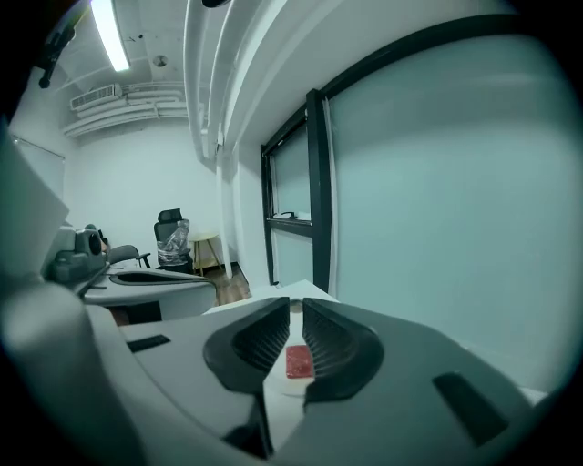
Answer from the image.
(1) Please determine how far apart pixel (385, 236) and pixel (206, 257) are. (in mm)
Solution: 2561 mm
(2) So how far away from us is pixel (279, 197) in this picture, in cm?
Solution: 148.4 cm
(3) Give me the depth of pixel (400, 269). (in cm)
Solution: 50.3 cm
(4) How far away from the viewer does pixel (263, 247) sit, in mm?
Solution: 1665 mm
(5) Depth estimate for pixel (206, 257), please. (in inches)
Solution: 84.8 in
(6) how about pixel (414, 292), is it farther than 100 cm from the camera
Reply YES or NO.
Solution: NO
